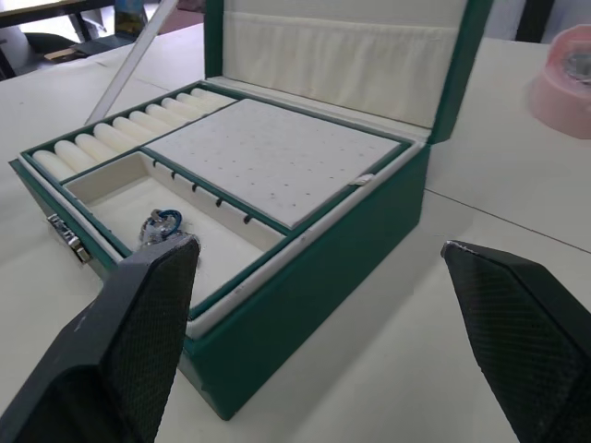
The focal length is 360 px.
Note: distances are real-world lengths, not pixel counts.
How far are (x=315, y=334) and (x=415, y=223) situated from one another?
106 millimetres

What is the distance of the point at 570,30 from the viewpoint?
13.71 inches

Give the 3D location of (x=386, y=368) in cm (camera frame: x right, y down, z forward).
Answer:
(4.4, 7.0, 17.2)

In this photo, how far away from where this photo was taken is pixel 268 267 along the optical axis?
5.66 inches

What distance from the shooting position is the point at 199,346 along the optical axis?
0.13 metres

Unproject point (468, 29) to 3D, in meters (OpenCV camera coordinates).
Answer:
(0.092, -0.103, 0.189)

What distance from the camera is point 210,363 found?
0.439ft

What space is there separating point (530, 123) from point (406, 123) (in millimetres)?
197

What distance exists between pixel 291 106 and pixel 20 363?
0.23 metres

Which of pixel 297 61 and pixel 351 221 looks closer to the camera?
pixel 351 221

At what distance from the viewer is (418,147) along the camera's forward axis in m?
0.21

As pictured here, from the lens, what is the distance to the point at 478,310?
86mm

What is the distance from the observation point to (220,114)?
0.27 metres

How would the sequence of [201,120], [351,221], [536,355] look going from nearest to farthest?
[536,355] < [351,221] < [201,120]

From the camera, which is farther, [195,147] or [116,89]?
[116,89]

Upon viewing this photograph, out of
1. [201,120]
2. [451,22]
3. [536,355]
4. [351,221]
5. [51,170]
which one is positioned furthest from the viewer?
[201,120]

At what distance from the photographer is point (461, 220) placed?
24.9 centimetres

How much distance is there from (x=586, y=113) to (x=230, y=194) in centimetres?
31.2

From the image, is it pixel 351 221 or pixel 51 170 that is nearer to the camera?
pixel 351 221

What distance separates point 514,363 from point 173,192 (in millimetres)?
196

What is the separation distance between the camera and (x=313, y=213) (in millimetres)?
170

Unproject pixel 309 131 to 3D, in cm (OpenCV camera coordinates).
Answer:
(1.0, -5.9, 23.5)
